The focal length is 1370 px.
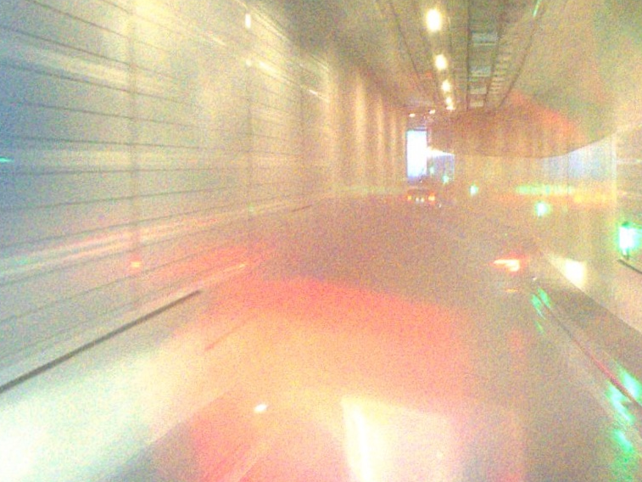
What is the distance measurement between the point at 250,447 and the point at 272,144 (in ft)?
21.1

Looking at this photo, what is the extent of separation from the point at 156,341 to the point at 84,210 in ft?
6.75

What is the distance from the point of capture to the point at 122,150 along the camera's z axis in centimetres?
899

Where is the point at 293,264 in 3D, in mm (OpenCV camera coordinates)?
(-340, 283, 17740)

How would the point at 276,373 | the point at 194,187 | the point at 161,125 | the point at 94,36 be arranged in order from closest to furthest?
the point at 94,36
the point at 161,125
the point at 194,187
the point at 276,373

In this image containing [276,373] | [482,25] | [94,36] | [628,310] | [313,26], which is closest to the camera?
[94,36]

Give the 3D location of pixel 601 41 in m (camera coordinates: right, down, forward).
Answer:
(5.31, -3.63, 25.61)

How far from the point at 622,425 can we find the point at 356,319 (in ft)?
38.7

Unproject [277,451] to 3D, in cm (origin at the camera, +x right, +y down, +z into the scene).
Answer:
(-30, 145, 998)

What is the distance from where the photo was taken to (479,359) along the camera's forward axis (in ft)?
74.9

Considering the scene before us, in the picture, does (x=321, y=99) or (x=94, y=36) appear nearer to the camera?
(x=94, y=36)

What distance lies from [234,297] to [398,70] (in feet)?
64.9

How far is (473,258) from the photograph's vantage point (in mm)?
22798

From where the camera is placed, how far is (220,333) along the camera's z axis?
12.6 metres

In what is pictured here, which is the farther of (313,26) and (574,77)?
(574,77)

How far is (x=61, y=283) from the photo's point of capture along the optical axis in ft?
25.1

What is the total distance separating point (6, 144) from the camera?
687 centimetres

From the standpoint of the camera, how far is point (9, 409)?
264 inches

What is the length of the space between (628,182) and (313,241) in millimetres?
5284

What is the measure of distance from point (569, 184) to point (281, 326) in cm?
1855

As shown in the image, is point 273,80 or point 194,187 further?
point 273,80

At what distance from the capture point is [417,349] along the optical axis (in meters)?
22.8

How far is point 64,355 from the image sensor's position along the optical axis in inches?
301
